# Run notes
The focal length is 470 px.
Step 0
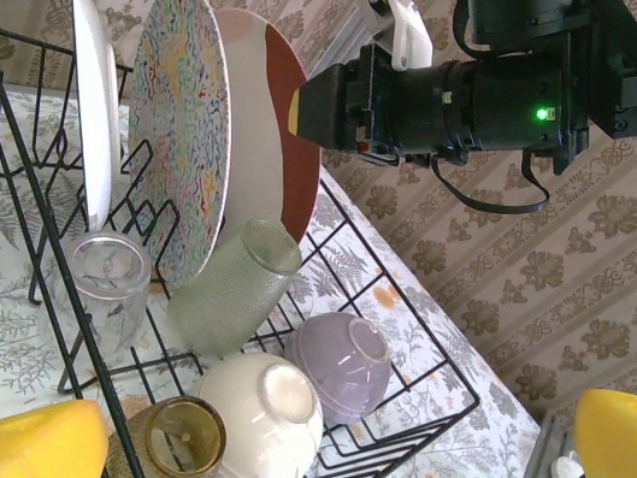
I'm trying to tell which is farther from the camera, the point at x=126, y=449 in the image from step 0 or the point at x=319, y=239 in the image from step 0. point at x=319, y=239 in the image from step 0
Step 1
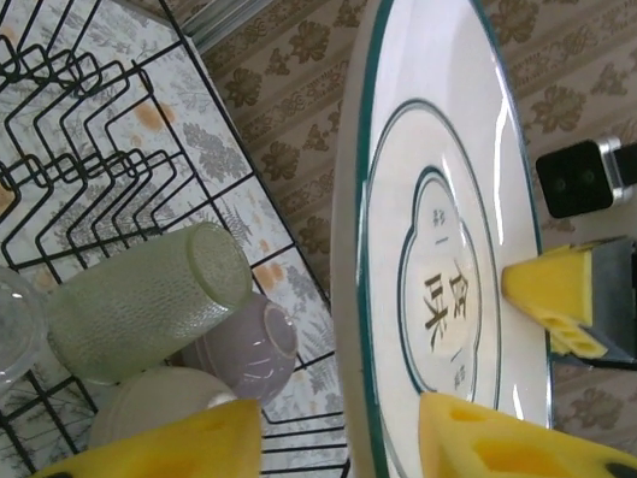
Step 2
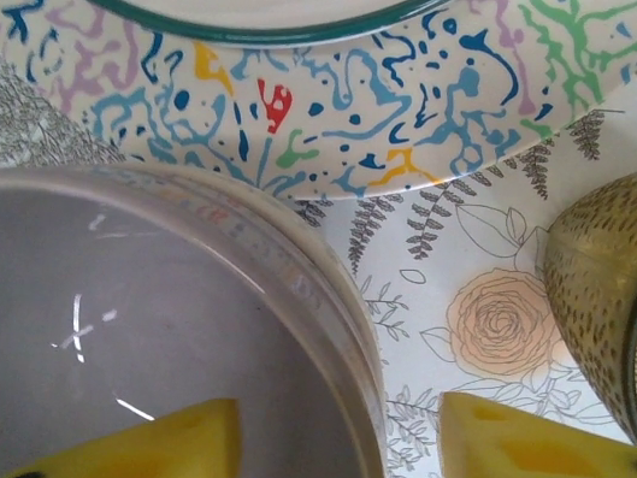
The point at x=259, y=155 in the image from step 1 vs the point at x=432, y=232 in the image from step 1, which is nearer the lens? point at x=432, y=232 in the image from step 1
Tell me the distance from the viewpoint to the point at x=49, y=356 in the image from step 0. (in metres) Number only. 0.36
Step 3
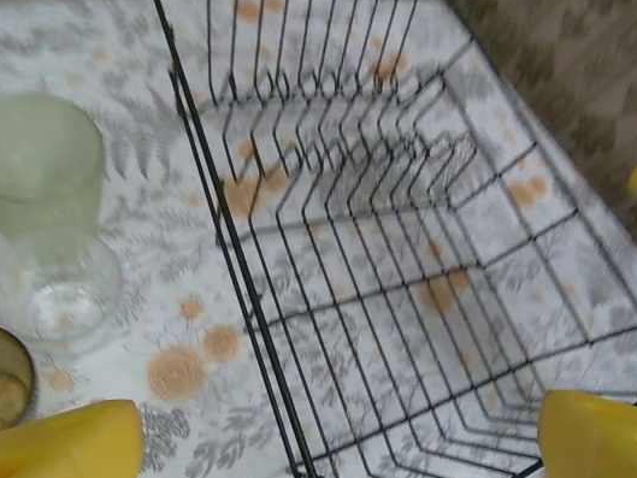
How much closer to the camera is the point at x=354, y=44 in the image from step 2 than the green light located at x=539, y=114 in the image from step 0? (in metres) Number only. 0.12
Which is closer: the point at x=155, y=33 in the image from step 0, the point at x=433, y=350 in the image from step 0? point at x=155, y=33 in the image from step 0
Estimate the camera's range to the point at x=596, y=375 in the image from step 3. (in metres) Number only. 0.50
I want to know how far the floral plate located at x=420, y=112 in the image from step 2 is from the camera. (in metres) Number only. 0.14
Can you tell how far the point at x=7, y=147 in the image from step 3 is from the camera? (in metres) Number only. 0.29
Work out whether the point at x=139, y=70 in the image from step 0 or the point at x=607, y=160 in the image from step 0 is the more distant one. point at x=607, y=160 in the image from step 0
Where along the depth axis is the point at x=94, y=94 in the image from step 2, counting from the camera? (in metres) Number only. 0.14
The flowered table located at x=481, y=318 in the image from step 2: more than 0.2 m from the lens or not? nope
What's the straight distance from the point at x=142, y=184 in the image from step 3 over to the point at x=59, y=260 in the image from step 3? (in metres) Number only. 0.10
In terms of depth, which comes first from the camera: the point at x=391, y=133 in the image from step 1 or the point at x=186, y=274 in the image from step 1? point at x=391, y=133 in the image from step 1
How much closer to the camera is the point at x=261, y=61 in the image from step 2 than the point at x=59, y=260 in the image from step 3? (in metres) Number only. 0.22
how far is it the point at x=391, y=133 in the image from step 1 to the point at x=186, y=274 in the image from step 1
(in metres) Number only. 0.18
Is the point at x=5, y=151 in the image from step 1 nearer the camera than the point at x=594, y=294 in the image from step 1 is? nope
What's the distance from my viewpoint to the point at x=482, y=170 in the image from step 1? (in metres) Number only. 0.19
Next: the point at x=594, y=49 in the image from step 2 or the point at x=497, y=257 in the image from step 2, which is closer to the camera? point at x=594, y=49 in the image from step 2
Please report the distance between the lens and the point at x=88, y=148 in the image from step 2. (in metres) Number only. 0.17
